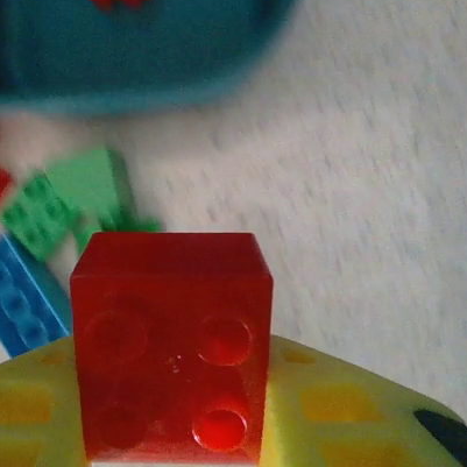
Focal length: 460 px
To fit around the small green studded plastic brick at <39, 219>, the fingers should spread 3.1 cm.
In camera coordinates, the red lego at <172, 306> has a depth of 6.7 cm.
